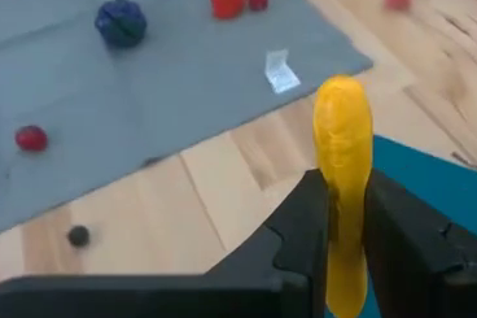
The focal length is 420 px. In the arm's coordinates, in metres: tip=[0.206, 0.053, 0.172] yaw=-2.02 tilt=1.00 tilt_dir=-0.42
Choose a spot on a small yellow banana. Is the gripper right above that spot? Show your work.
Small yellow banana: at (344, 129)
Going straight down, the gripper lands at: (343, 184)
Gap right in the picture ≈ 0.000 m
Gap up in the picture ≈ 0.005 m
Picture right, in the arm's axes = (cos(yaw), sin(yaw)) = (cos(-2.02), sin(-2.02)) = (-0.434, -0.901)
Picture up, in the arm's axes = (-sin(yaw), cos(yaw)) = (0.901, -0.434)
Move = gap right * picture right + gap up * picture up = 0.000 * (-0.434, -0.901) + 0.005 * (0.901, -0.434) = (0.005, -0.002) m
New position = tip + move = (0.206, 0.053) + (0.005, -0.002) = (0.211, 0.051) m
Distance to move = sqrt(0.005^2 + (-0.002)^2) = 0.005 m
Lined up (within 0.02 m)? 0.005 < 0.02, so yes
